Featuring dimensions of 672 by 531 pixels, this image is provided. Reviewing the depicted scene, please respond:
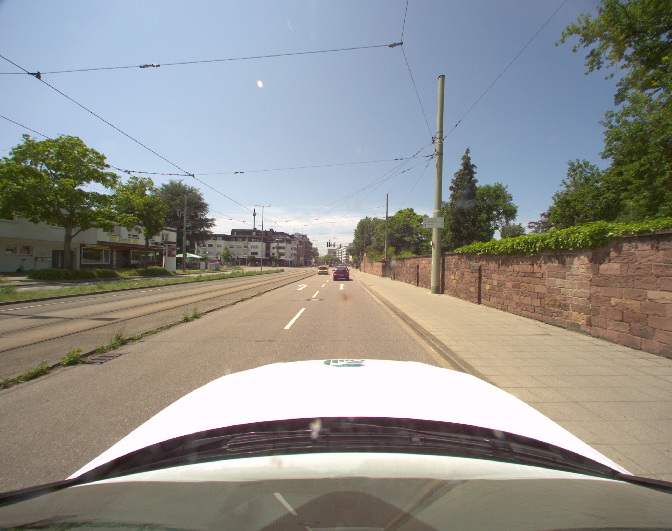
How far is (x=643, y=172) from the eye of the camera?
25.5ft

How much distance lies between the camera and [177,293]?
1227 centimetres

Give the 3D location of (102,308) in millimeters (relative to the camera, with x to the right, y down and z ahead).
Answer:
(-7612, 1404, 8048)

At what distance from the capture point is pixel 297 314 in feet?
24.7

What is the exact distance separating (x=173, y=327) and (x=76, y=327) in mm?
2071

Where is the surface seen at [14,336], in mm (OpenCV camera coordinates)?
(-6522, 1431, 5035)

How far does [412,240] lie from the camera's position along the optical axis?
4796 centimetres

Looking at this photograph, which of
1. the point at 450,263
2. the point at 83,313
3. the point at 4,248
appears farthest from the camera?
the point at 4,248

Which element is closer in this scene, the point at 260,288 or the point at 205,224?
the point at 260,288

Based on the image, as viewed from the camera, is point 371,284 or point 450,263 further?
point 371,284

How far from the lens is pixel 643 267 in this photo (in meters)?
4.10

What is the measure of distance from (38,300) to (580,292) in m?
16.4

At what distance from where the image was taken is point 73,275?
19692 mm

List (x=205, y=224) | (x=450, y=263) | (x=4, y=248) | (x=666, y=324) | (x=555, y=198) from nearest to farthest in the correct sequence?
(x=666, y=324), (x=450, y=263), (x=555, y=198), (x=4, y=248), (x=205, y=224)

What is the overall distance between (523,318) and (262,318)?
273 inches

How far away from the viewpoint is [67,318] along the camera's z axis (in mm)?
6530

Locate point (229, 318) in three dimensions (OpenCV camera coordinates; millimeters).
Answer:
(-3207, 1526, 7217)

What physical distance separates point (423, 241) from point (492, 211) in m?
16.5

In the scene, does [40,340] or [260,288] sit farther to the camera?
[260,288]

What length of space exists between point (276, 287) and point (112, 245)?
30.9 metres

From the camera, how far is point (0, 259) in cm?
2243

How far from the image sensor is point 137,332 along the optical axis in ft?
17.6

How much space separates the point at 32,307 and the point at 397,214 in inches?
2264
